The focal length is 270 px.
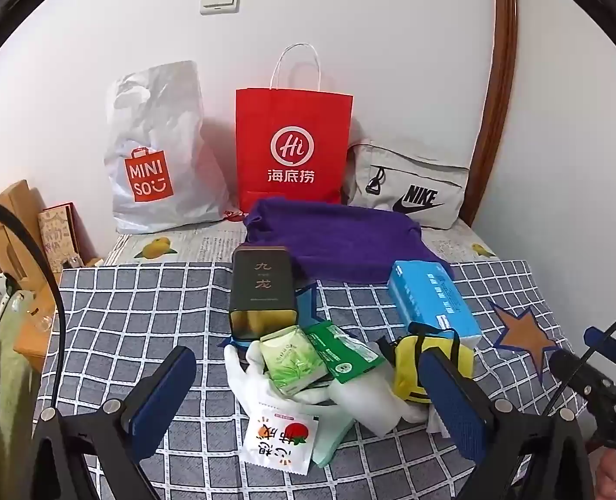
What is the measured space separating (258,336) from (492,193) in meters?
0.834

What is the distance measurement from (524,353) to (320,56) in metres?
0.740

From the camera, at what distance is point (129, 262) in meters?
0.410

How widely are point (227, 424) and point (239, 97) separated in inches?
20.68

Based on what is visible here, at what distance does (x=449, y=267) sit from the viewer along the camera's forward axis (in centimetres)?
46.0

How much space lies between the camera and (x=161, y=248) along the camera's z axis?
1.489ft

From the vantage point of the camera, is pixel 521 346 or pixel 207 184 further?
pixel 207 184

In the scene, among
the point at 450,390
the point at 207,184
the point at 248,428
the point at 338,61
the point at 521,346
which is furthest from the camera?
the point at 338,61

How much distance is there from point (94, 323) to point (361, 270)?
426mm

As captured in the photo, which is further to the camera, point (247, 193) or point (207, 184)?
point (247, 193)

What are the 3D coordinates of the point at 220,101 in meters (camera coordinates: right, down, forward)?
(-0.205, -0.359, 0.540)

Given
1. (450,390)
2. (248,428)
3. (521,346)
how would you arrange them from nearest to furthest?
(450,390)
(248,428)
(521,346)

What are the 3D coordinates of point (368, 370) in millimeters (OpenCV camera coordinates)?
(61, 119, 241)

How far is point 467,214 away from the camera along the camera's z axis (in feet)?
2.662

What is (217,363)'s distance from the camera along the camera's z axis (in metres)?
0.283

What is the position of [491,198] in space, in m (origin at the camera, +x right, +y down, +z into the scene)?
(0.604, -0.183, 0.716)

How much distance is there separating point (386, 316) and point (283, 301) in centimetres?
16.8

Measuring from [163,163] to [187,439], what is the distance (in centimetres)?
41.4

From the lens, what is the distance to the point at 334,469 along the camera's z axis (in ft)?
0.640

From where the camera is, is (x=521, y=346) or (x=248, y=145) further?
(x=248, y=145)

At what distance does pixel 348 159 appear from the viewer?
0.606m

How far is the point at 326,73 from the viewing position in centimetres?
54.5

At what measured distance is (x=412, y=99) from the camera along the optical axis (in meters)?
0.608
